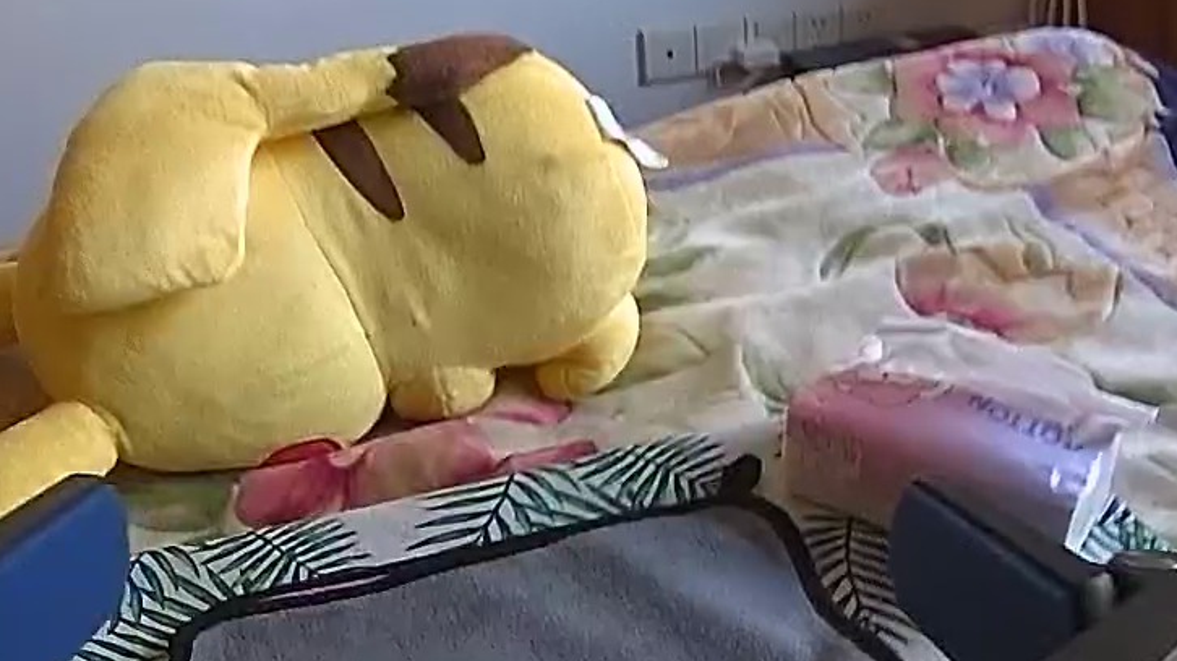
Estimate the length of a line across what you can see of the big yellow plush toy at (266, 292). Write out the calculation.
True span ≈ 22.2 cm
Edge pixels: (217, 63), (299, 442)
Apparent span = √((299 − 217)² + (442 − 63)²) = 388 px
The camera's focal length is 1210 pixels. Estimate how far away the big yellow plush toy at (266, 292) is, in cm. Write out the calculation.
Depth = focal length × true span ÷ apparent span = 1210 × 22.2 ÷ 388 = 69.2 cm
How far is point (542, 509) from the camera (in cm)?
60.6
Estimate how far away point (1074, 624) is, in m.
0.09
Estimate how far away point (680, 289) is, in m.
0.83
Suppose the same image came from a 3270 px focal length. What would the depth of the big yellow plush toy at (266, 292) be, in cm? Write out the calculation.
Depth = focal length × true span ÷ apparent span = 3270 × 22.2 ÷ 388 = 187.1 cm
